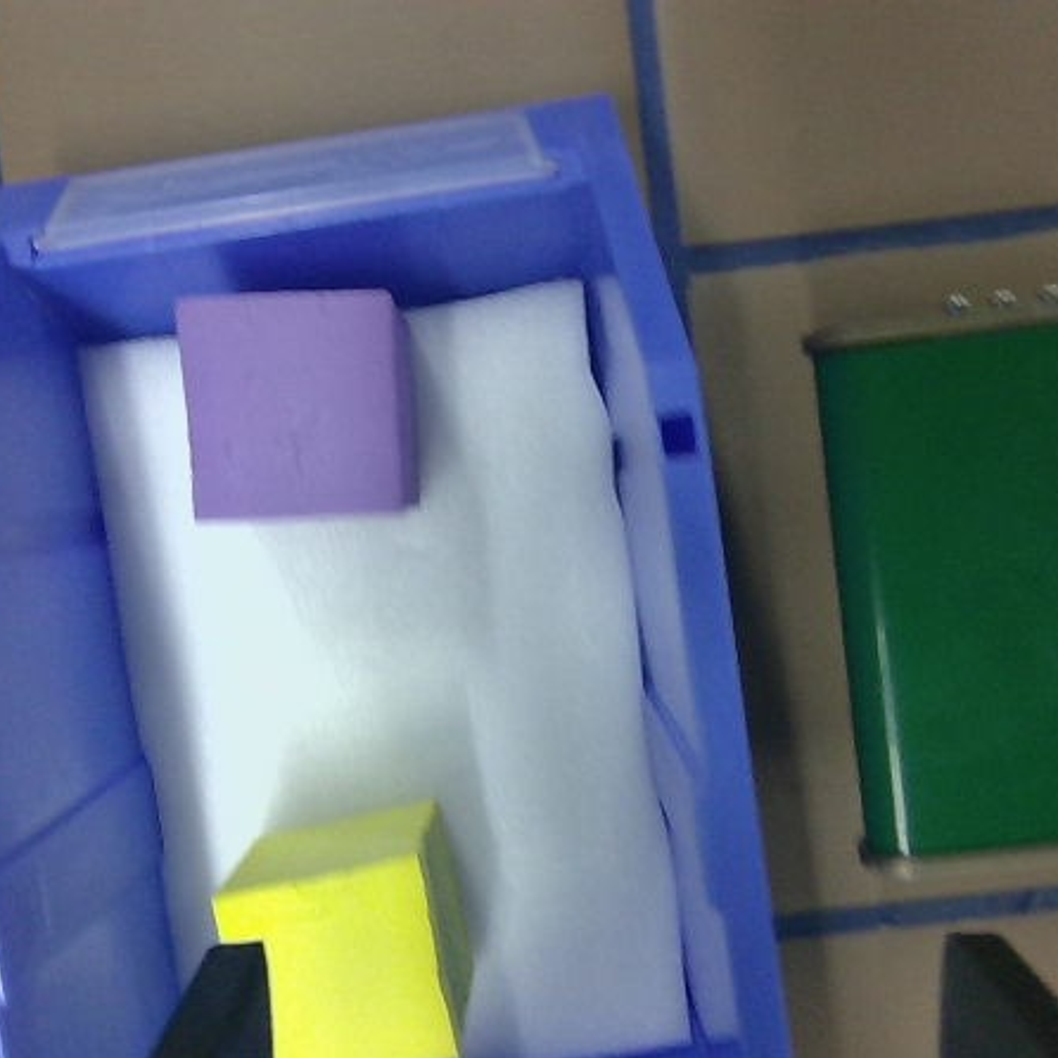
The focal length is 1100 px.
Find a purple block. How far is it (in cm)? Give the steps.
Location: (295, 406)
Endpoints: (290, 292), (306, 517)
Span in the image = √((306 - 290)² + (517 - 292)²) = 226 px
True span ≈ 6.3 cm
Distance = focal length × true span / span in the image = 1100 × 6.3 / 226 = 30.7 cm
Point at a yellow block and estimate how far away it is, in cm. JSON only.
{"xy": [345, 947], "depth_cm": 31.1}
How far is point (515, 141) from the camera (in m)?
0.33
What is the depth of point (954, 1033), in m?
0.14
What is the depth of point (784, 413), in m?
0.39
